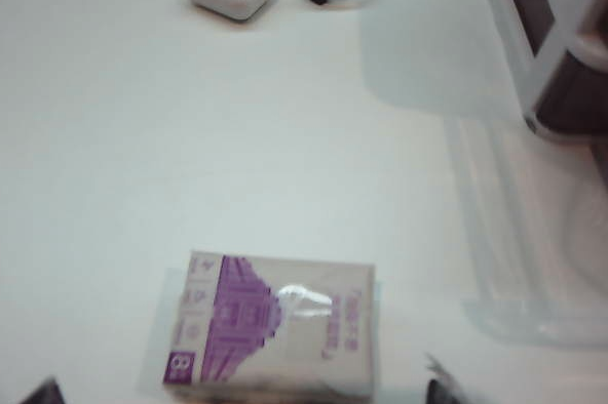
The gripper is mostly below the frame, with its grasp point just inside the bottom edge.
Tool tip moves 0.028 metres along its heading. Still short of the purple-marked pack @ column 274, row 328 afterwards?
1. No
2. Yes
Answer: 2. Yes
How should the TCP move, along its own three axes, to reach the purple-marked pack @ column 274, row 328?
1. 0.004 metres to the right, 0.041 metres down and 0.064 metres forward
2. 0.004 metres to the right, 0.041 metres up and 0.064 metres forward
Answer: 1. 0.004 metres to the right, 0.041 metres down and 0.064 metres forward
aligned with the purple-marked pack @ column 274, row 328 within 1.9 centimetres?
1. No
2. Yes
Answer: 1. No
